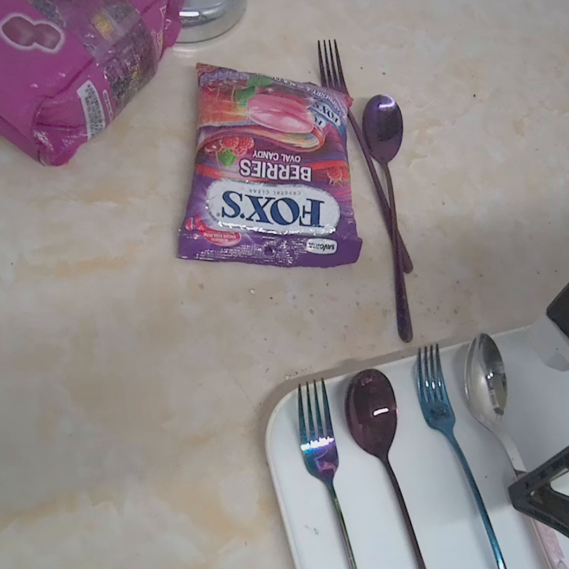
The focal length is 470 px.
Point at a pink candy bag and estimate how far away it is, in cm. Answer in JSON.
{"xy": [22, 17], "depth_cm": 28.0}
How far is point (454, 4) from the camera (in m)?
0.504
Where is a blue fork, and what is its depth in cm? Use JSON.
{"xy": [433, 395], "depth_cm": 33.1}
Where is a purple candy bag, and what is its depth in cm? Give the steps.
Location: (269, 203)
Endpoints: (267, 264), (287, 80)
Size in the image = sqrt((287 - 267)^2 + (264 - 80)^2) = 185 px
True size: about 13.7 cm
Distance = focal length * true size / size in the image = 470 * 13.7 / 185 = 34.8 cm
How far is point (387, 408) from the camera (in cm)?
30.4
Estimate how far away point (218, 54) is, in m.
0.391
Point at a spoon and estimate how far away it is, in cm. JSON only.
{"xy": [372, 404], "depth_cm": 30.1}
